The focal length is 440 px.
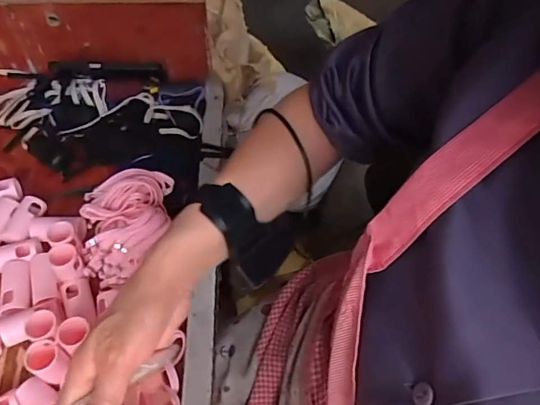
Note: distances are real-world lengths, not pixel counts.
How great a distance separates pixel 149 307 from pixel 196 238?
0.061m

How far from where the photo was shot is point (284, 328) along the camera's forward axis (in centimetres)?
51.5

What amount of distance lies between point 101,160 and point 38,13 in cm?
22.8

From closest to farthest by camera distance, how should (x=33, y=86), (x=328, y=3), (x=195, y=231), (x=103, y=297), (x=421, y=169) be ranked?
(x=421, y=169) → (x=195, y=231) → (x=103, y=297) → (x=33, y=86) → (x=328, y=3)

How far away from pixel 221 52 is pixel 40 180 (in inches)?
14.69

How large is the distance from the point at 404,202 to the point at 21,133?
2.073ft

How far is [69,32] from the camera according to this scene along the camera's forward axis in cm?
64.5

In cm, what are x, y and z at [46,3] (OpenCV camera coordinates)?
(-31.8, -28.4, 60.6)

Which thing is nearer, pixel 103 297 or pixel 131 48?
pixel 103 297

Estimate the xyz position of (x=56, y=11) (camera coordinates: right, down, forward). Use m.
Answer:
(-0.310, -0.277, 0.617)

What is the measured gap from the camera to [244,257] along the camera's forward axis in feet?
1.125

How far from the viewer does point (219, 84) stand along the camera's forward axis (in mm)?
707

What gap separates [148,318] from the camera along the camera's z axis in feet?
0.971

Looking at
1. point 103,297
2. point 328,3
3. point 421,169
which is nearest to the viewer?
point 421,169

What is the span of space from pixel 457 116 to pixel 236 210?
186 mm

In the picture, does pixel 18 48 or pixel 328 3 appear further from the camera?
pixel 328 3

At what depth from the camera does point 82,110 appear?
2.158 feet

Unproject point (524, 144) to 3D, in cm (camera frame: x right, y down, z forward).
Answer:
(11.1, -2.5, 19.6)

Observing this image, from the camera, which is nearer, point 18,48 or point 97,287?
point 97,287

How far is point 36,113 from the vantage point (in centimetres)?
66.3

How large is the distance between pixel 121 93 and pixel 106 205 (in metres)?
0.214

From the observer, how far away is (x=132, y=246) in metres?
0.493

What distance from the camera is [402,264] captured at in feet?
0.764
